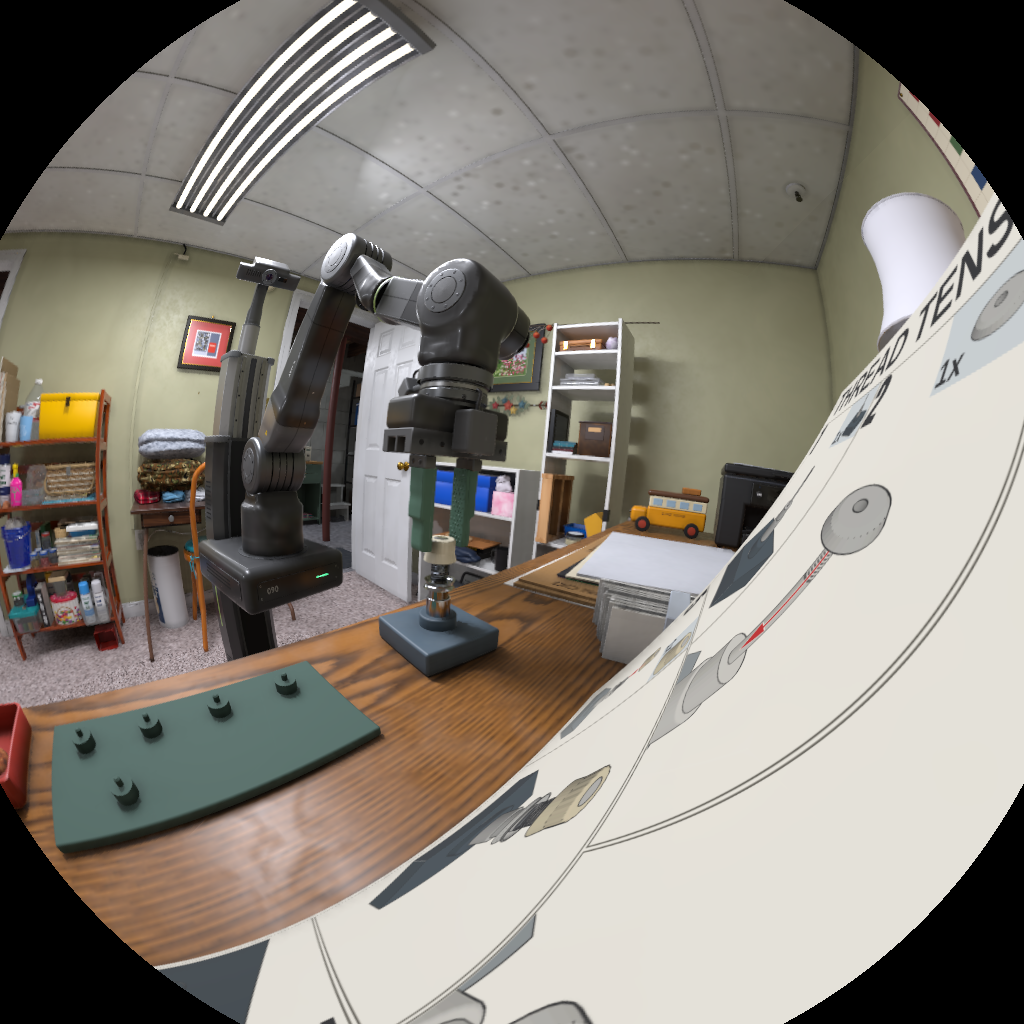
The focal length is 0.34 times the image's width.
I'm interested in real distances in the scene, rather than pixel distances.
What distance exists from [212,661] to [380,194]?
231.8cm

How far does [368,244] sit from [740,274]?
1826mm

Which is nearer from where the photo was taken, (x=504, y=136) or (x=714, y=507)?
(x=504, y=136)

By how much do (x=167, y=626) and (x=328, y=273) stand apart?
6.676 feet

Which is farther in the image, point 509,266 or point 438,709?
point 509,266

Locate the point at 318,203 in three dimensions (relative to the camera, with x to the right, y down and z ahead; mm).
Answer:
(-946, -1508, 1039)

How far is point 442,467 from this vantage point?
2069mm

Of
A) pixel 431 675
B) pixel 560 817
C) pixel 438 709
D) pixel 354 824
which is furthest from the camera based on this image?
pixel 431 675

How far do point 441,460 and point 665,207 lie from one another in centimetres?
204.0

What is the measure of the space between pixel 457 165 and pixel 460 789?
1770mm

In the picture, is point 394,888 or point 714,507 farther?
point 714,507

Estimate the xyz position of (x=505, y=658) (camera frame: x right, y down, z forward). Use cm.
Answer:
(-0.6, 14.6, 32.7)

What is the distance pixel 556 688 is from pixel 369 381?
8.735 feet

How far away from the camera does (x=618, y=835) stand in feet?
0.124

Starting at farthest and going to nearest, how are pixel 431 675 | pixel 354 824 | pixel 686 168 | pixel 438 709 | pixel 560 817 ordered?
pixel 686 168, pixel 431 675, pixel 438 709, pixel 354 824, pixel 560 817

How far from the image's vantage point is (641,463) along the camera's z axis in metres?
1.660

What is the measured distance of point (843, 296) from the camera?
0.776 m

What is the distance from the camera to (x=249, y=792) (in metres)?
0.109

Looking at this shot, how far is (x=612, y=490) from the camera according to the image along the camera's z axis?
1.418m

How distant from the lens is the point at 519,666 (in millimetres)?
314

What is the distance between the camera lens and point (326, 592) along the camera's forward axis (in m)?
2.168

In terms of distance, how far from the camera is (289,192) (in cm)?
89.6

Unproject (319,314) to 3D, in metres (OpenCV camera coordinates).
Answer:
(-0.328, -0.336, 0.466)
